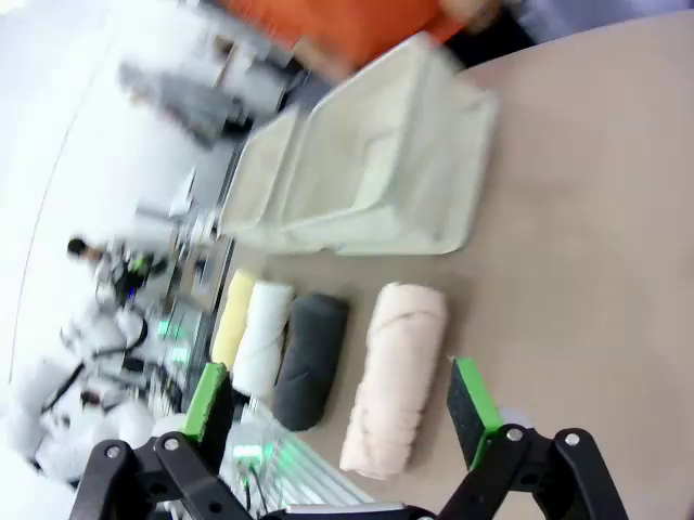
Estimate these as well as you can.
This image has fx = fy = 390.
Measured from the camera, the spot at (662,324) is 0.24 m away.
Depth-wise, the spot at (119,77) exceeds the spot at (512,119) by 1.74 m.
The distance between the camera and the spot at (624,35) comes out to 0.30 m.
The spot at (388,241) lies at roughly 0.47 m from the camera.
Relative to the camera, the spot at (406,433) sits at a depth of 0.39 m.
Between the spot at (406,433) and the spot at (512,119), the distance is 0.38 m.
In the real scene, the spot at (624,35) and the spot at (662,324) are separated by 0.31 m, point to point.
